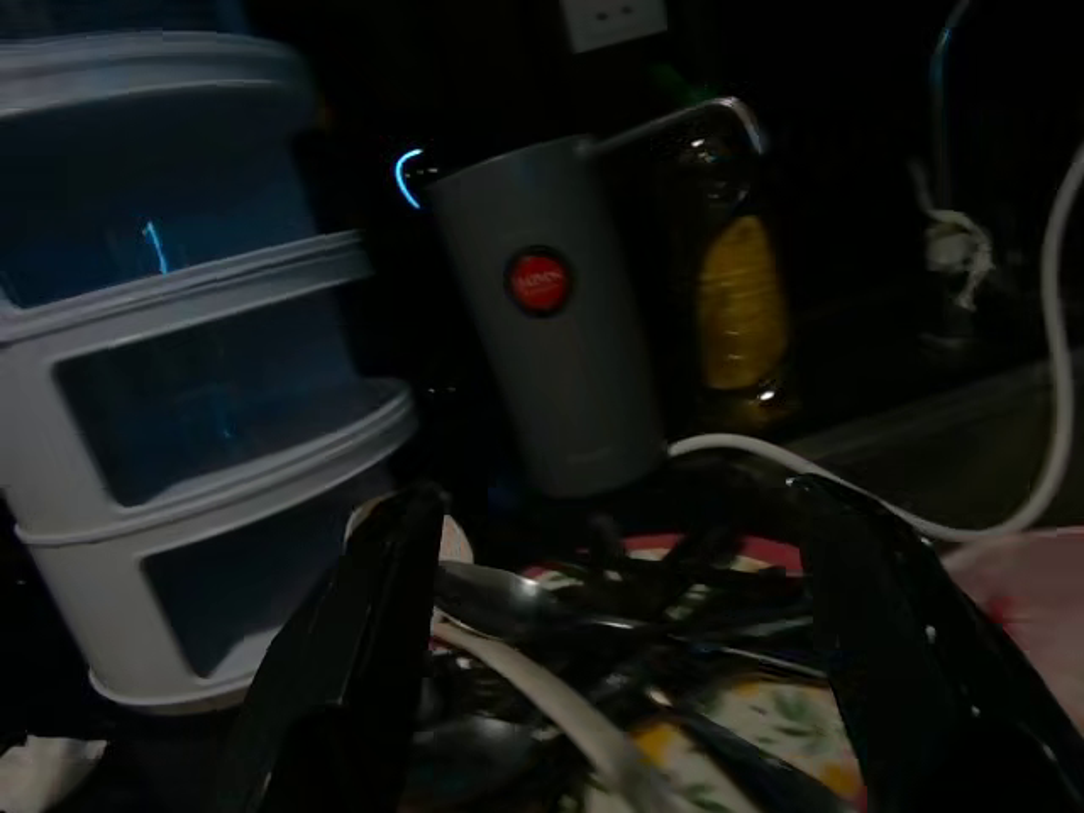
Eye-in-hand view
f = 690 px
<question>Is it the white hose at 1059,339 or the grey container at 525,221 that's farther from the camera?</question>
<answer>The white hose is more distant.</answer>
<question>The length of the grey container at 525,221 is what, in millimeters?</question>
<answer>Approximately 236 mm.</answer>
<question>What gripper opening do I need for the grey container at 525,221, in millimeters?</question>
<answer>Somewhere near 104 mm.</answer>
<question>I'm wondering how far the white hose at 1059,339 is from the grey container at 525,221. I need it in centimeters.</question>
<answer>Somewhere around 44.4 cm.</answer>
